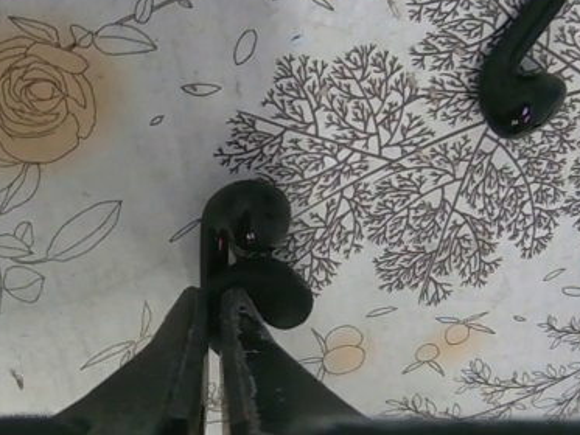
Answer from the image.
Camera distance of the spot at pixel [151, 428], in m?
0.072

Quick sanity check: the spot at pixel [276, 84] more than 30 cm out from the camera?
No.

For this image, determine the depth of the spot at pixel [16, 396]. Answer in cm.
15.7

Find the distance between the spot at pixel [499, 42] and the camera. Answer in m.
0.146

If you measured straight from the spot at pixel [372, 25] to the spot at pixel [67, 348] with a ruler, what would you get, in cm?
10.0

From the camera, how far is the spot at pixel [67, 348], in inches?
6.1

